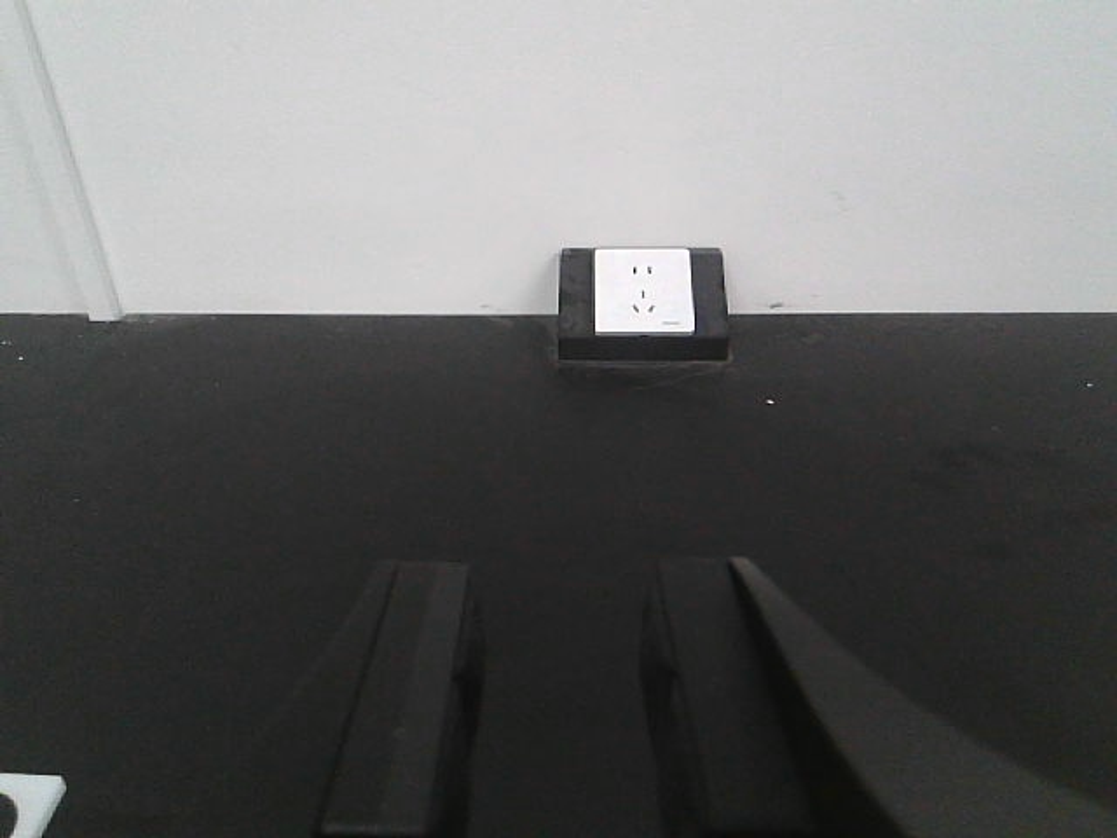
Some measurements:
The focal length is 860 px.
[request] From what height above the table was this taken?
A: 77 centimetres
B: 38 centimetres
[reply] B
